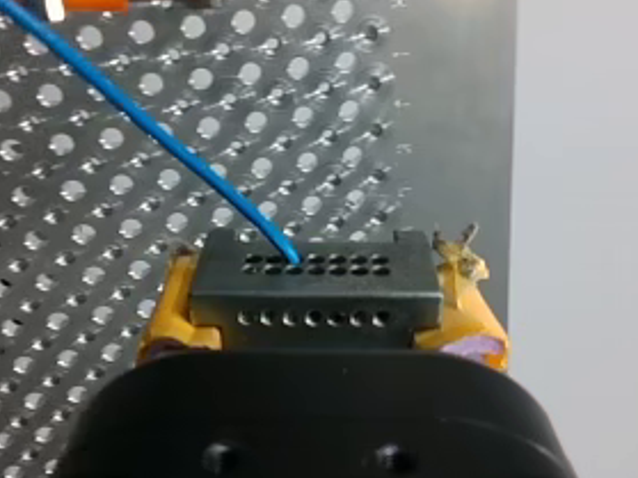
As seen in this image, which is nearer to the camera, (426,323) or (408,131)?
(426,323)

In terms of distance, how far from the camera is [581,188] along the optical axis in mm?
464

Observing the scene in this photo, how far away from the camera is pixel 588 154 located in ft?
1.453

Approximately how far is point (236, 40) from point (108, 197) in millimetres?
94

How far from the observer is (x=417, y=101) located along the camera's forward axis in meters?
0.323

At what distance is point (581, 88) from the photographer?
0.411 meters

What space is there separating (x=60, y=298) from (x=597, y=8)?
1.077ft

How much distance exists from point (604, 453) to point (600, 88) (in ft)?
2.897

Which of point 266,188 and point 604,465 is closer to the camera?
point 266,188

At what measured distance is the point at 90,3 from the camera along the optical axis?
27.7 centimetres

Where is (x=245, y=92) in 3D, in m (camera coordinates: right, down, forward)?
(-0.033, -0.066, 0.314)

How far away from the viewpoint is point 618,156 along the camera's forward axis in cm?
44.7

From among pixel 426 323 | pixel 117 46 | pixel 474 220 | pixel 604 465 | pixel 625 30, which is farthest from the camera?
pixel 604 465

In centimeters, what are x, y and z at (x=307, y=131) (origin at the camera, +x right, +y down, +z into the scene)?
(-0.5, -5.0, 32.3)

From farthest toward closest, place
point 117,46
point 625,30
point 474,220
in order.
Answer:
point 625,30, point 474,220, point 117,46

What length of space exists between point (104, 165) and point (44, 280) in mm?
62

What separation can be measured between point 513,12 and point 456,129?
57mm

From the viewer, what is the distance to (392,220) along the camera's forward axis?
345 millimetres

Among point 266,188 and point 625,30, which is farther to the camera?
point 625,30

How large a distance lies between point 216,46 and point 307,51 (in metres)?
0.040

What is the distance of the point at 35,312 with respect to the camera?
328mm

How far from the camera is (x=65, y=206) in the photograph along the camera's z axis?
1.047ft

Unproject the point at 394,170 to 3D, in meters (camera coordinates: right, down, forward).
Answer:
(0.037, -0.033, 0.334)
